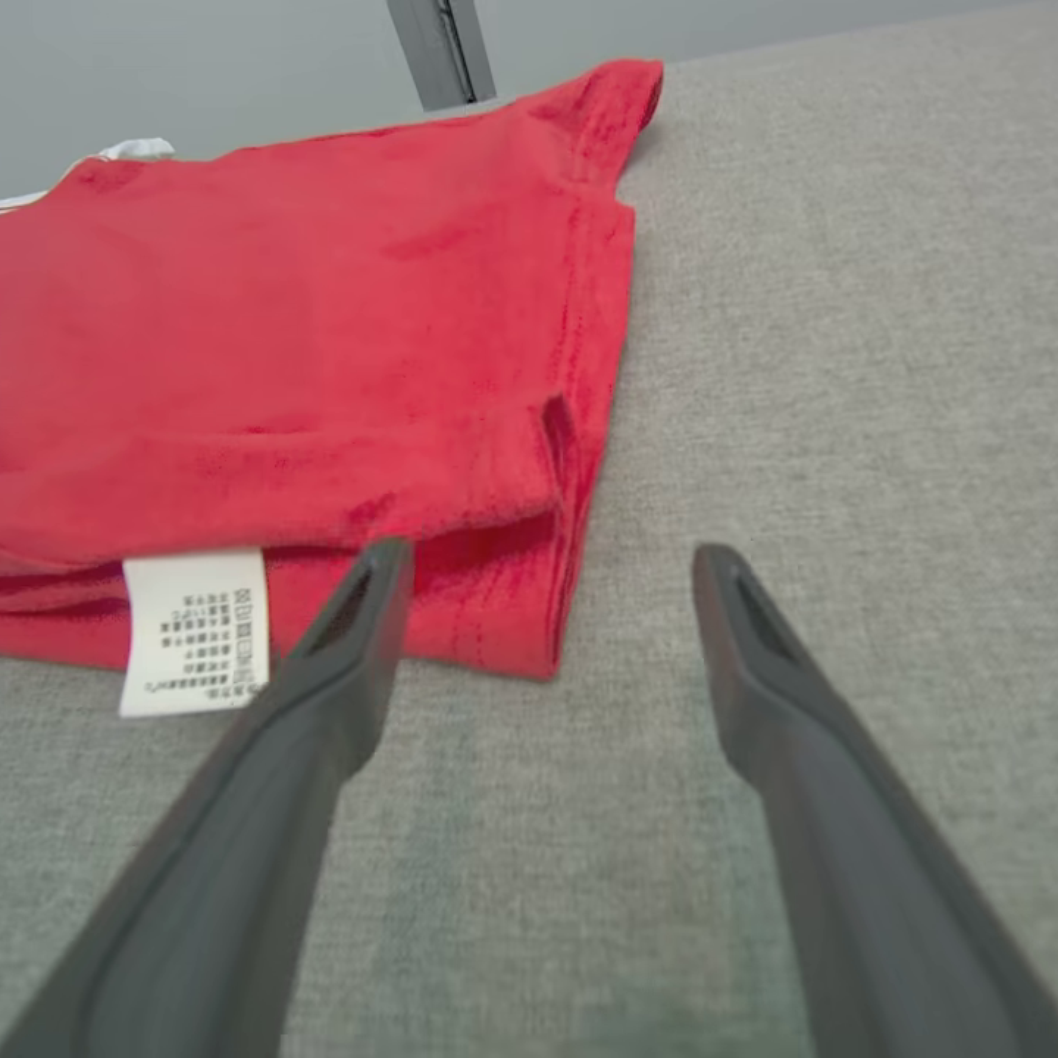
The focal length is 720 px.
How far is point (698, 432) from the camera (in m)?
0.16
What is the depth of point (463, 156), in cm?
25.2
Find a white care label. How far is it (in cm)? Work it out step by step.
Position in the image: (196, 632)
Opposite edges: (188, 554), (196, 711)
Apparent size = √((196 − 188)² + (711 − 554)²) = 157 px
Real size ≈ 3.1 cm
Depth = focal length × real size ÷ apparent size = 720 × 3.1 ÷ 157 = 14.2 cm
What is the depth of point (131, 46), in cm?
55.1
